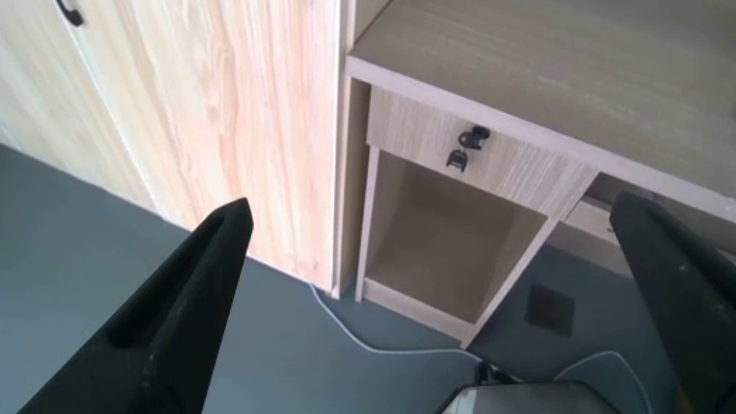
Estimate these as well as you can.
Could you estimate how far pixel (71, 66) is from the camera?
Approx. 34.1 in.
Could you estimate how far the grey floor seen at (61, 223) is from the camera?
Approx. 54.4 in.
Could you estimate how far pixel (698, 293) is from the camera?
Approx. 3.5 in.
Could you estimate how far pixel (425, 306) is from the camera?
Approx. 42.7 in.
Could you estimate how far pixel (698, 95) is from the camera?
Approx. 21.8 in.
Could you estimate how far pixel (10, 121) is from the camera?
Approx. 51.8 in.
